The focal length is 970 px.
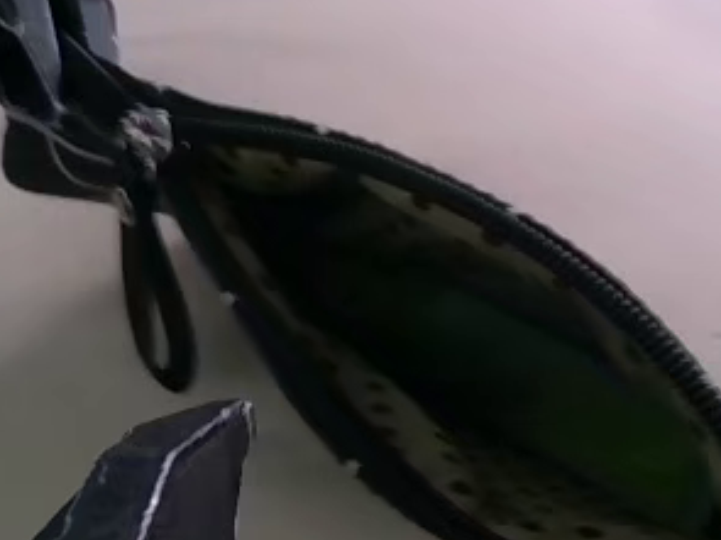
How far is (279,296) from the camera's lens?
212 mm

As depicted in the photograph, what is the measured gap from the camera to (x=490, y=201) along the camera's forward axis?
0.18 metres

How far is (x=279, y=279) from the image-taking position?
0.21m

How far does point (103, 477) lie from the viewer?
0.254ft

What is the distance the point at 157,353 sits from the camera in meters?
0.25

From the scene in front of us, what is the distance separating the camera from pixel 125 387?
0.24 m

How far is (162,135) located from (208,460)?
5.06 inches

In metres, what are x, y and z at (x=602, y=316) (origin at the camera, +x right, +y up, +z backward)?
(0.043, -0.008, -0.170)

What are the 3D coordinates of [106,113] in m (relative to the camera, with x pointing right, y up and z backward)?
(-0.052, 0.032, -0.205)

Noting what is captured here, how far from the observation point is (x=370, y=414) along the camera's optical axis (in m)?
0.20

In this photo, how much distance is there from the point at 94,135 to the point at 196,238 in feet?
0.10

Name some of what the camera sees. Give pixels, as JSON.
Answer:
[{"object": "highlighter", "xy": [568, 401]}]

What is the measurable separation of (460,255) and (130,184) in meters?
0.07

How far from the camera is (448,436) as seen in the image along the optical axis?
20.3 centimetres
